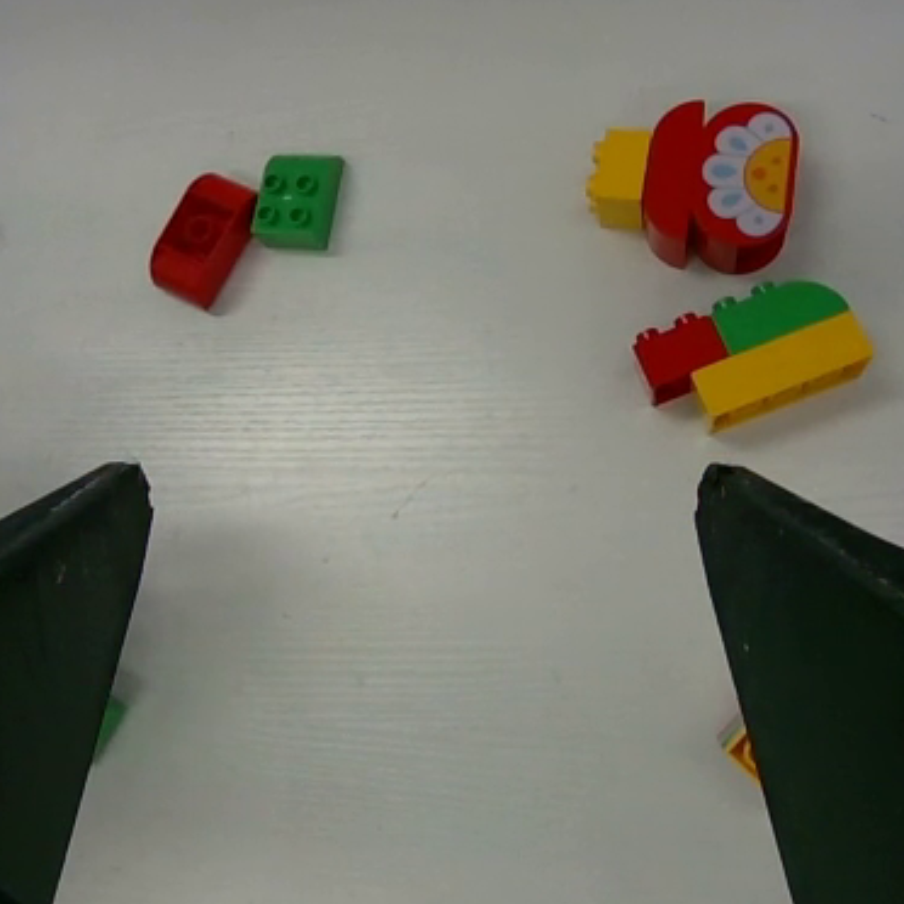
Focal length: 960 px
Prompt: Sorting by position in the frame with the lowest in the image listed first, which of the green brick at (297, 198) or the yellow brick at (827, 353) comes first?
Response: the yellow brick

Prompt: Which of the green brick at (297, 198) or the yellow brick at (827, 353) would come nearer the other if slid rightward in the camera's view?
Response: the green brick

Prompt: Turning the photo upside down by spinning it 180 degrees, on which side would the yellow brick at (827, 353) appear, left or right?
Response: left

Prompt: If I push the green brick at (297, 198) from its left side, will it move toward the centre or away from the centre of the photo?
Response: toward the centre

